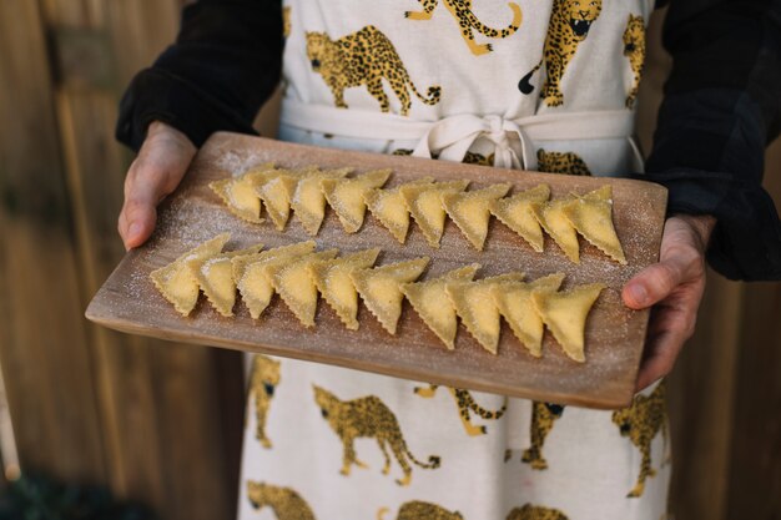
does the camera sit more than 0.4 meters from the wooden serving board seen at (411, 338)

Yep

